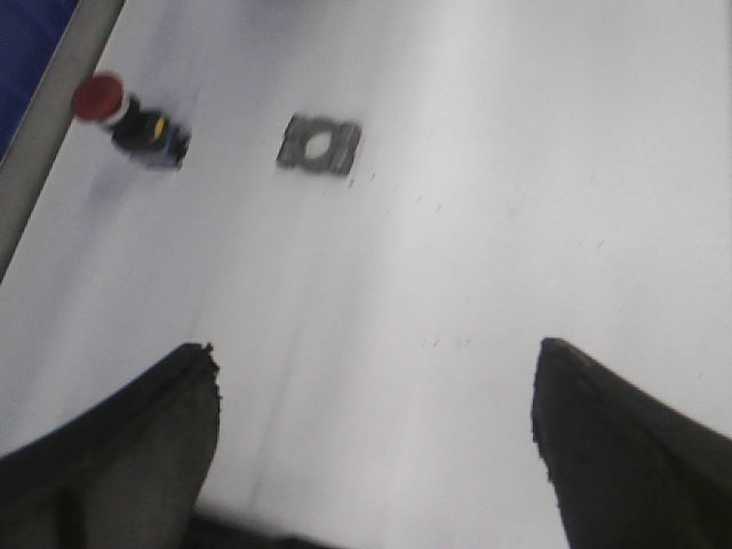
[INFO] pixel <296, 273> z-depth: 13.8 in
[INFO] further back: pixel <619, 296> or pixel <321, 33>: Pixel <321, 33>
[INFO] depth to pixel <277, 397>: 12.7 in
